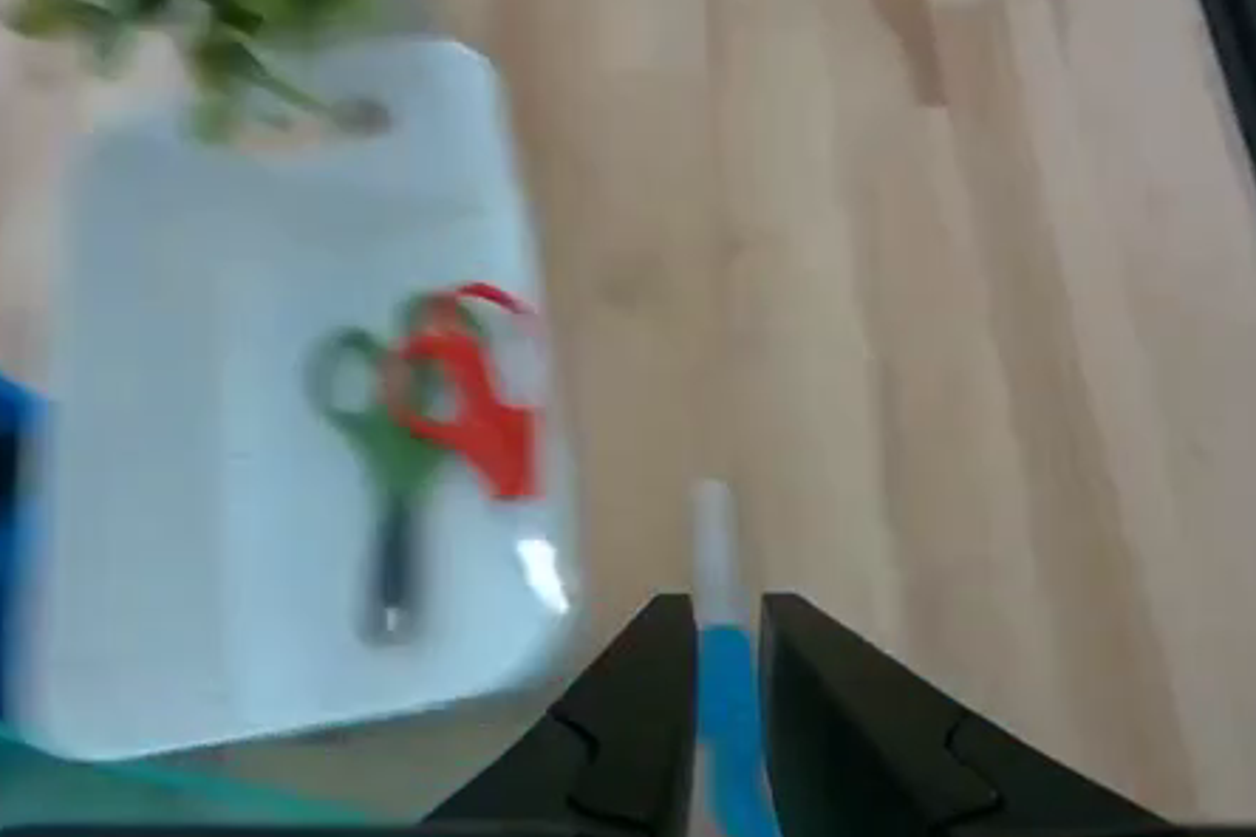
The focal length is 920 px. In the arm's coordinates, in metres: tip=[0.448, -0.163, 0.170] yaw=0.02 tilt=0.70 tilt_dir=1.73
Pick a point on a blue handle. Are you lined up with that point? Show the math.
Blue handle: pixel (719, 671)
Spot straight below the gripper: (750, 729)
Offset right in the picture ≈ -0.009 m
Offset up in the picture ≈ 0.018 m
Picture right, in the arm's axes = (cos(yaw), sin(yaw)) = (cos(0.02), sin(0.02)) = (1.000, 0.020)
Picture up, in the arm's axes = (-sin(yaw), cos(yaw)) = (-0.020, 1.000)
Move = offset right × picture right + offset up × picture up = -0.009 × (1.000, 0.020) + 0.018 × (-0.020, 1.000) = (-0.009, 0.018) m
Goal = tip + move = (0.448, -0.163) + (-0.009, 0.018) = (0.439, -0.145) m
Distance to move = √((-0.009)² + 0.018²) = 0.02012 m
Lined up (within 0.02 m)? 0.02012 ≥ 0.02, so no
